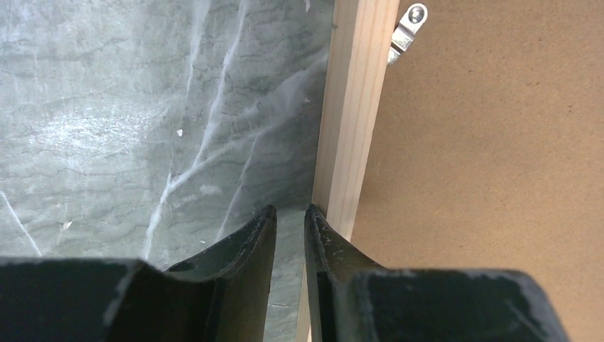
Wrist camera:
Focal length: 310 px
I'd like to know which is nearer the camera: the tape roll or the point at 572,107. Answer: can't see any tape roll
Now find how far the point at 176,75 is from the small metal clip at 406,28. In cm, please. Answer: about 9.0 cm
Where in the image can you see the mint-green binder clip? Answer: no mint-green binder clip in this image
